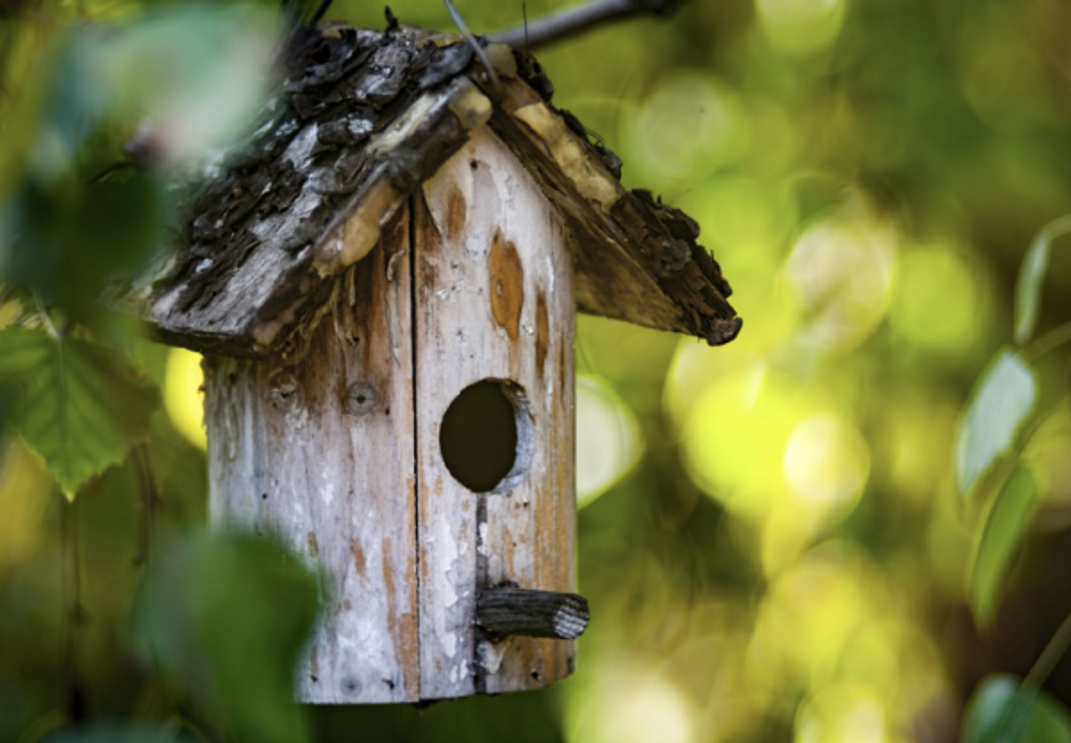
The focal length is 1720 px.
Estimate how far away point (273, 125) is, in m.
0.598
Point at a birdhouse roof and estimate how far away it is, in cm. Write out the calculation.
Position in the image: (381, 163)
Edge pixels: (188, 200), (680, 211)
Apparent span = √((680 - 188)² + (211 - 200)²) = 492 px
Real span ≈ 16.1 cm
Depth = focal length × real span / apparent span = 1720 × 16.1 / 492 = 56.3 cm
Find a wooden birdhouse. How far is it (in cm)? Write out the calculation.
Position in the image: (416, 352)
Edge pixels: (416, 31), (416, 701)
Apparent span = 701 - 31 = 670 px
Real span ≈ 22.2 cm
Depth = focal length × real span / apparent span = 1720 × 22.2 / 670 = 57.0 cm
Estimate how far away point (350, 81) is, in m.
0.585
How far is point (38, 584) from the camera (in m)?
0.738
